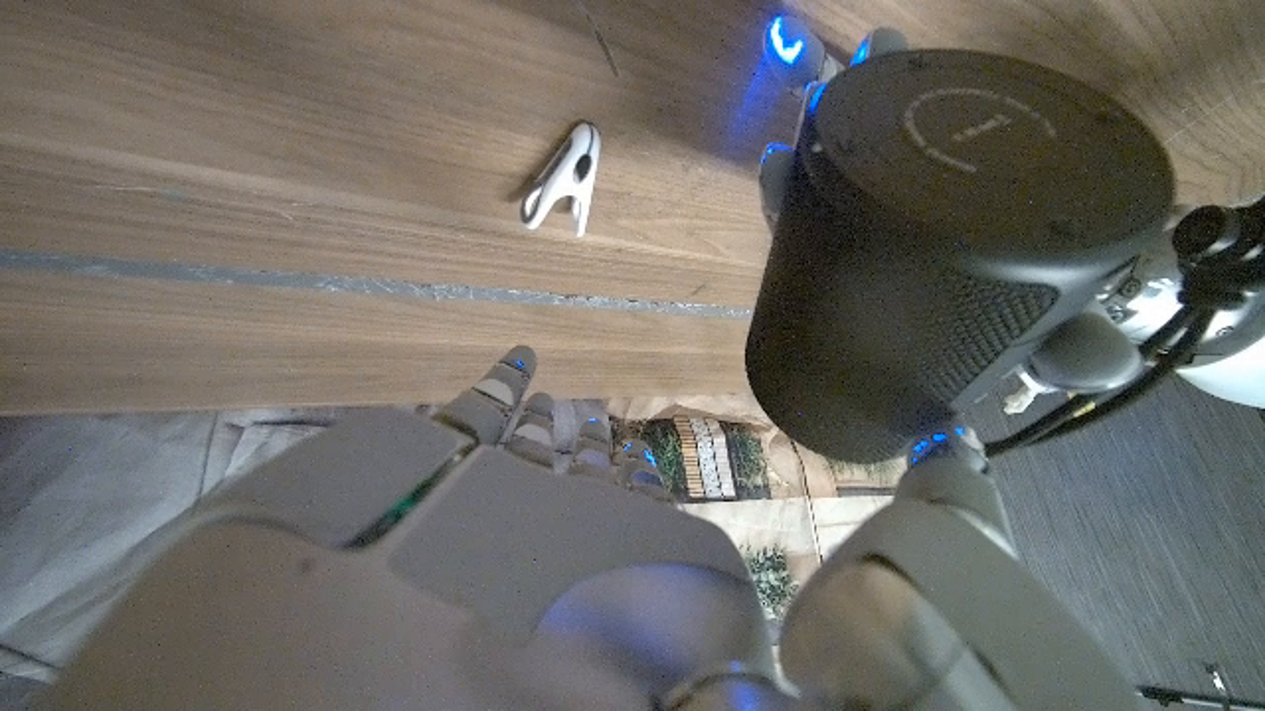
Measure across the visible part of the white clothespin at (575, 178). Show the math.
Physical size ≈ 2.7 cm
Edges: (542, 172), (594, 182)
Size in the image = √((594 − 542)² + (182 − 172)²) = 53 px
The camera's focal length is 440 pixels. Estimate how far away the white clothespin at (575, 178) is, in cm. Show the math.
Distance from the camera = focal length × physical size / size in the image = 440 × 2.7 / 53 = 22.4 cm
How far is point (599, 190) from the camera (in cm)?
25.0
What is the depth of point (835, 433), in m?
0.143
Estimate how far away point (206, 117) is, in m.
0.173
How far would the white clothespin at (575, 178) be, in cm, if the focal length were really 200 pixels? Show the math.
Distance from the camera = focal length × physical size / size in the image = 200 × 2.7 / 53 = 10.2 cm
